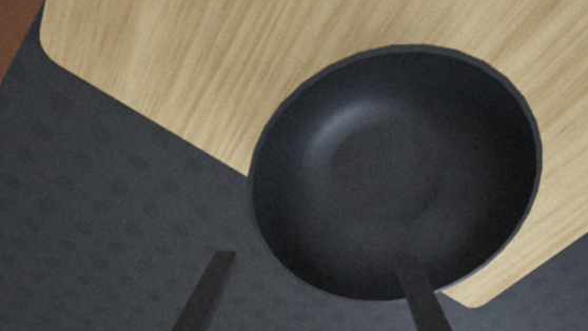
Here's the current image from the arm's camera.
Operator: How far across, left or right, is the bowl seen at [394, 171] from the jaws? Roughly is fine.
Robot: Right 6 centimeters
Operator: Point [488, 79]: lateral and vertical shift needed to align the TCP? Roughly is fine.
Robot: Right 8 centimeters, up 10 centimeters
Operator: Point [497, 313] is on the left or the right of the end effector?
Robot: Right
